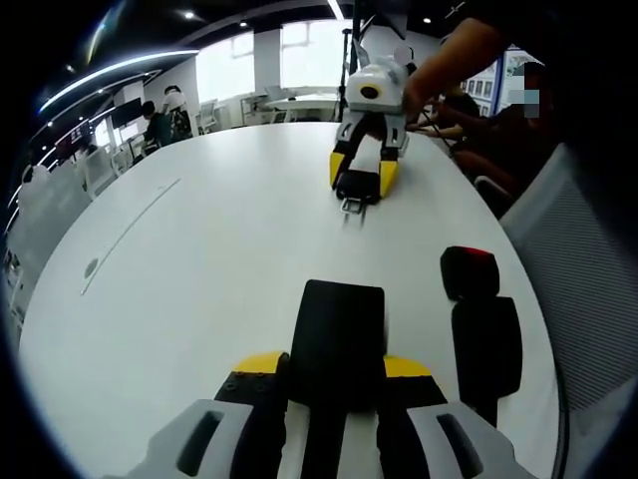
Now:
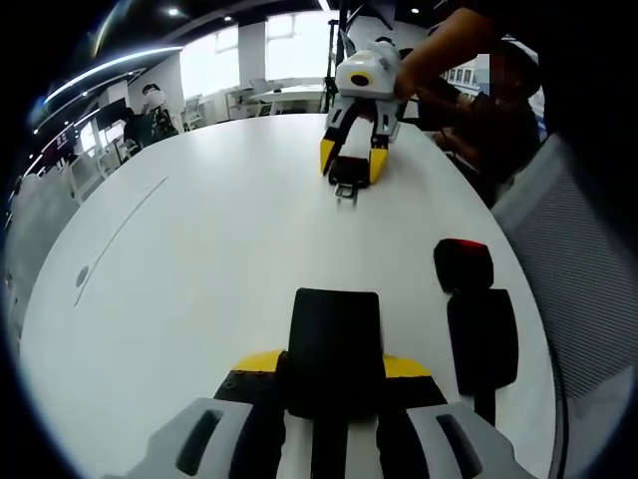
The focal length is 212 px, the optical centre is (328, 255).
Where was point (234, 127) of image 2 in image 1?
[248, 133]
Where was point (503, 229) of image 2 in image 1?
[512, 239]
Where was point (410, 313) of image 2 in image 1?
[415, 319]
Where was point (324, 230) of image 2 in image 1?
[334, 235]
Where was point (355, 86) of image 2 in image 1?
[365, 99]
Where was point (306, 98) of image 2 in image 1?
[320, 107]
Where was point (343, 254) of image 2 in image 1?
[351, 259]
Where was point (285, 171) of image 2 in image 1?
[298, 177]
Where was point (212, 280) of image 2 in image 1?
[222, 279]
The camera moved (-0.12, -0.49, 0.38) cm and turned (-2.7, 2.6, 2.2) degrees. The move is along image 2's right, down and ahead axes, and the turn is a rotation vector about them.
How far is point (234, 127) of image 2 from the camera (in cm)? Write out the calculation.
Match in image 1: (248, 133)
Lens distortion: too large to triangulate
Depth ≈ 51.9 cm
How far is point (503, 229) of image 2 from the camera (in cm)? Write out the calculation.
Match in image 1: (512, 239)
Lens distortion: too large to triangulate
Depth ≈ 22.7 cm
